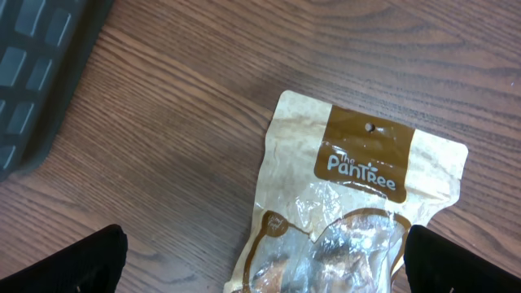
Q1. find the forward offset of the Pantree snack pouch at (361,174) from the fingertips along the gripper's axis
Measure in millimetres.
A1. ~99 mm

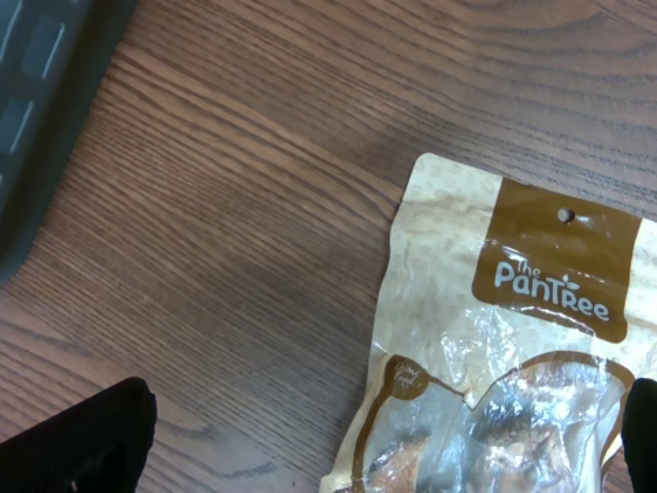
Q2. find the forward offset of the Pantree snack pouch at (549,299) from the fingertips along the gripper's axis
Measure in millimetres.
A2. ~97 mm

